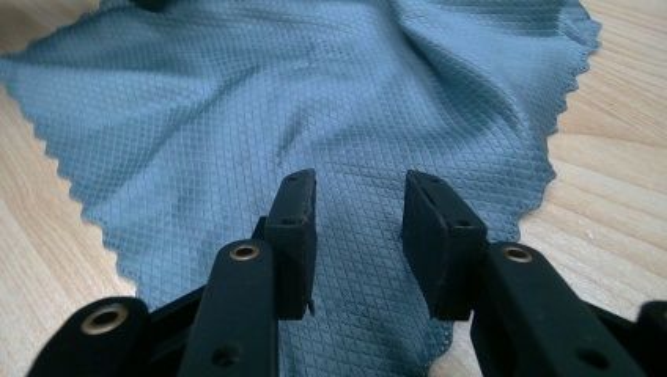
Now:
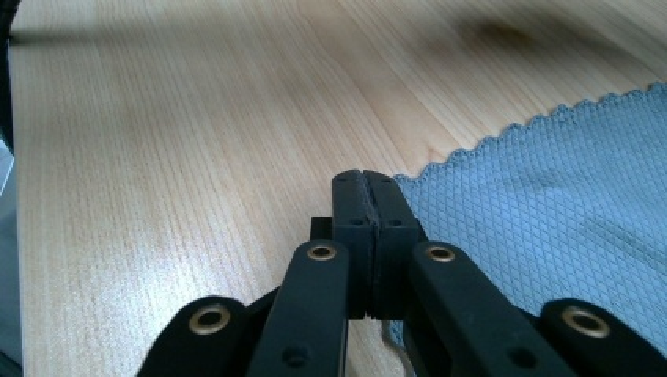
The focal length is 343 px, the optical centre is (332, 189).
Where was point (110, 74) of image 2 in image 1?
out of view
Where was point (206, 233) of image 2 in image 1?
out of view
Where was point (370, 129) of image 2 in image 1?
out of view
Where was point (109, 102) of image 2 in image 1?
out of view
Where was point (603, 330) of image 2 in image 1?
on the gripper
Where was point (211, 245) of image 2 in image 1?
out of view
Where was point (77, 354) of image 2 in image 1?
out of view
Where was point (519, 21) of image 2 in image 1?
out of view
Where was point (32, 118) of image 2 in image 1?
out of view
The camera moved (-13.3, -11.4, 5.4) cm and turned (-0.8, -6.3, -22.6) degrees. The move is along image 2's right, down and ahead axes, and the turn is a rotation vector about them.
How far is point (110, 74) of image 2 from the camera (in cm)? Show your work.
Same point in image 1: out of view, so can't triangulate
Depth ≈ 14.4 cm
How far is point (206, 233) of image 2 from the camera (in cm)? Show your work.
Same point in image 1: out of view, so can't triangulate
Depth ≈ 11.2 cm
